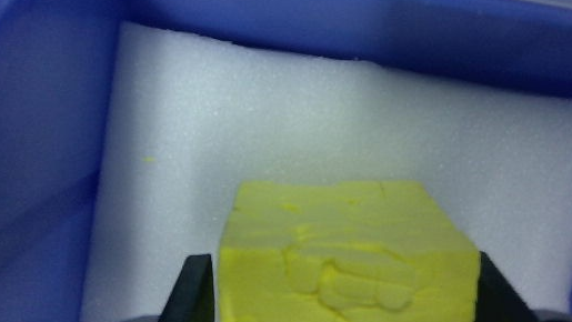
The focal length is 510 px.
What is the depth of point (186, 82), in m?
0.185
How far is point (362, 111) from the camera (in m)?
0.186
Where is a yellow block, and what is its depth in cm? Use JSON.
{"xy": [345, 267], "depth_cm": 12.6}
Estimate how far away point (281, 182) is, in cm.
18.7
